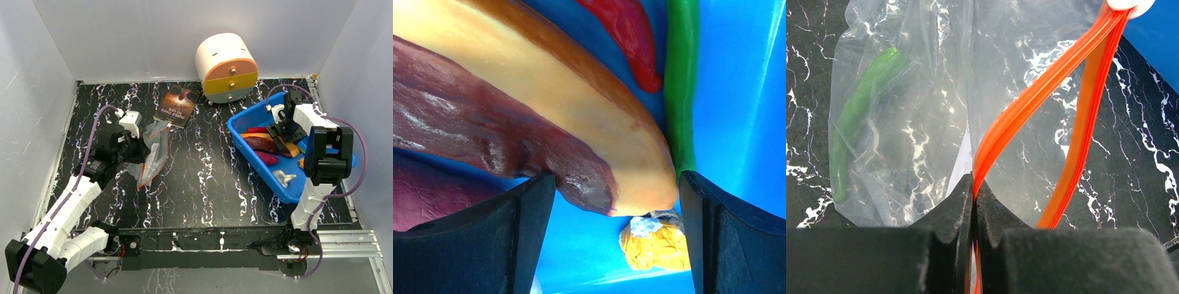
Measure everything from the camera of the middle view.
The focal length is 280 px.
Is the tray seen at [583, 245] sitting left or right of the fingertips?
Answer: Going by the photo, left.
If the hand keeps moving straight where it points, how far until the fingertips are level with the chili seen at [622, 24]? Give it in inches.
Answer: 0.8in from the fingertips.
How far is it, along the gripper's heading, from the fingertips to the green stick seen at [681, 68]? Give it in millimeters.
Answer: 19mm from the fingertips.
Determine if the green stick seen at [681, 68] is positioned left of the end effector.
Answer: No
